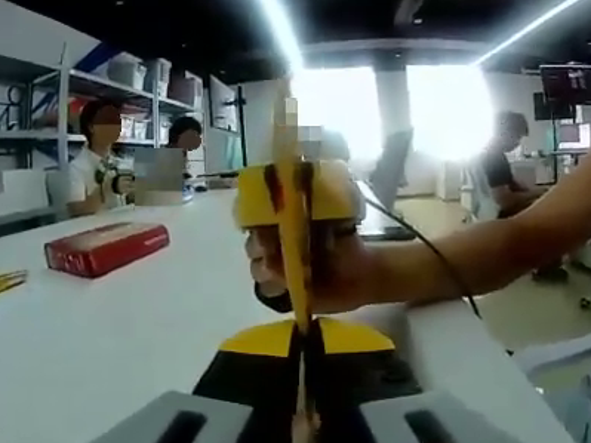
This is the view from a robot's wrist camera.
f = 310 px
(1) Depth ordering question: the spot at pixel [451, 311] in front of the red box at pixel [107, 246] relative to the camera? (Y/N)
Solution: Y
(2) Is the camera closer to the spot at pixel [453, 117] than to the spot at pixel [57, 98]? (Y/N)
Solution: N
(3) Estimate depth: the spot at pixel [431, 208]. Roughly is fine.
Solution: 4.3 m
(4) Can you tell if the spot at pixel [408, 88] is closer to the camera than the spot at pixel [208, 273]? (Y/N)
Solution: N
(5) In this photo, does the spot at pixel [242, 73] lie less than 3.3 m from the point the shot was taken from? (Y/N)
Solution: N
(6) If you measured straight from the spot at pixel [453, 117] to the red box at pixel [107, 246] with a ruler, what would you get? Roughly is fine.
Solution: 5.2 m
